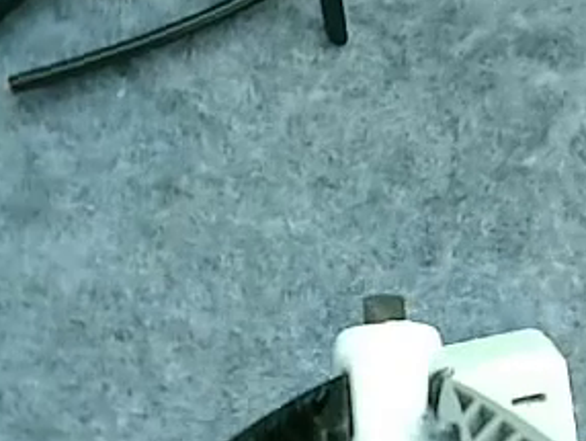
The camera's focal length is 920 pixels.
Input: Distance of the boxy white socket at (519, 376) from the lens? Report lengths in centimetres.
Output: 17.8
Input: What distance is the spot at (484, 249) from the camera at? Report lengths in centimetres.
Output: 19.7
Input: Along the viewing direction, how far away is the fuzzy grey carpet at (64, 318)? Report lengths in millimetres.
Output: 189
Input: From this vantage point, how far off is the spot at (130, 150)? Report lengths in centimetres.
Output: 18.8
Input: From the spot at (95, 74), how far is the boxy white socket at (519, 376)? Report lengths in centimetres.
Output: 10.1
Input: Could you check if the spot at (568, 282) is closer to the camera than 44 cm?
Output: yes
